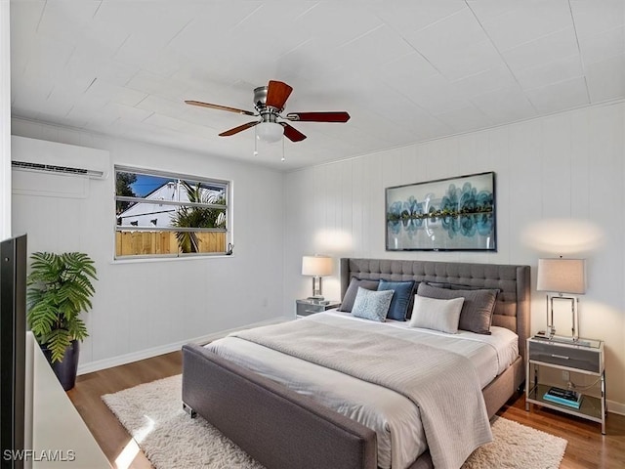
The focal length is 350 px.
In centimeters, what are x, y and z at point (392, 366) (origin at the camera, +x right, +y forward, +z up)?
(52, 227, -86)

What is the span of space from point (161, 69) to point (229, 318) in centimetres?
361

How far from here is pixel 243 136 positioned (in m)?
3.95

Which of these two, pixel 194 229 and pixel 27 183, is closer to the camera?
pixel 27 183

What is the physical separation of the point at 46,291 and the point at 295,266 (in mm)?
3327

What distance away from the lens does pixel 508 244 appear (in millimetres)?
3566

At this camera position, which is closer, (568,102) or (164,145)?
(568,102)

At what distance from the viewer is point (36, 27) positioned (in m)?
1.97

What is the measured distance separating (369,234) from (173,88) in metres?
2.96

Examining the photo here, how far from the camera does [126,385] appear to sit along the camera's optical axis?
345cm

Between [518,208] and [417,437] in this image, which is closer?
[417,437]

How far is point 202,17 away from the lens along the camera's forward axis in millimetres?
1889

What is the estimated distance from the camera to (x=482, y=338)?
9.87 ft

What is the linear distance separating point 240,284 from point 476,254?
3.29 m

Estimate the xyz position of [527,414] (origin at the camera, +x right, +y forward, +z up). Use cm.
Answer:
(180, 292, -151)

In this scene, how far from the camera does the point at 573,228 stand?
318 cm

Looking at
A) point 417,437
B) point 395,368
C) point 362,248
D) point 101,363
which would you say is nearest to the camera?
point 417,437

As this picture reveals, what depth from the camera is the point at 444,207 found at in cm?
400

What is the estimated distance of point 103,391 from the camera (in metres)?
3.31

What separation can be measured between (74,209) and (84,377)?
1.77m

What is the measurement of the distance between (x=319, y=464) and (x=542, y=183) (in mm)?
3176

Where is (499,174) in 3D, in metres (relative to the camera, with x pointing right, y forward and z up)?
(1.95, 3.64, 0.63)

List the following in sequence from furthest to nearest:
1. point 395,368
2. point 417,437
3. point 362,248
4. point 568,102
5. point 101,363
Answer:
1. point 362,248
2. point 101,363
3. point 568,102
4. point 395,368
5. point 417,437
